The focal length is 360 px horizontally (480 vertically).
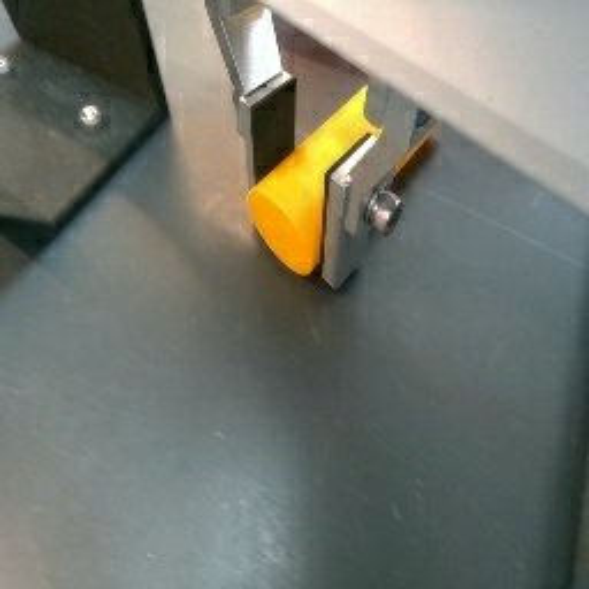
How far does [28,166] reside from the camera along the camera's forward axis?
0.559ft

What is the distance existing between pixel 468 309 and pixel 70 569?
0.148 m

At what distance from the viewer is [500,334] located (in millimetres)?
133

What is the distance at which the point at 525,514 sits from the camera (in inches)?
4.18

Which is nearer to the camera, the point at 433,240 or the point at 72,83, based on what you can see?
the point at 433,240

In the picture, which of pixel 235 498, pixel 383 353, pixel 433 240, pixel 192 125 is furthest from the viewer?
pixel 192 125

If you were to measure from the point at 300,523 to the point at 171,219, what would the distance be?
110mm

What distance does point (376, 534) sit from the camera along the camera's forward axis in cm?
10.5

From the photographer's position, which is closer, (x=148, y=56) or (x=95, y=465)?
(x=95, y=465)

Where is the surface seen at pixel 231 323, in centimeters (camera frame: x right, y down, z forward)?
(-2.2, 0.8, 13.8)

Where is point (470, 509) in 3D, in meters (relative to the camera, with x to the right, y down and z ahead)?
(0.055, 0.049, 0.107)

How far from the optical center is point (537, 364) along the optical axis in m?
0.127

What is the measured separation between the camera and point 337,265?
0.444 feet

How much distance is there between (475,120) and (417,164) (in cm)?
11.7

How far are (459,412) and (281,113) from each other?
105 mm

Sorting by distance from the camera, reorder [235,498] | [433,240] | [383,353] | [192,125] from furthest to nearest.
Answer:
[192,125] > [433,240] > [383,353] > [235,498]

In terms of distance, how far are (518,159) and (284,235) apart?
92mm

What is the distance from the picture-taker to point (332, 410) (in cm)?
12.2

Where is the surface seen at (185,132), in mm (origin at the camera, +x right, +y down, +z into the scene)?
(-54, -64, 189)

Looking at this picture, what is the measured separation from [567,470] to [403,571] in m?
0.058

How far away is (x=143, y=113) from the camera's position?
18.6 cm

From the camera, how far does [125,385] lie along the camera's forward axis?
128 millimetres
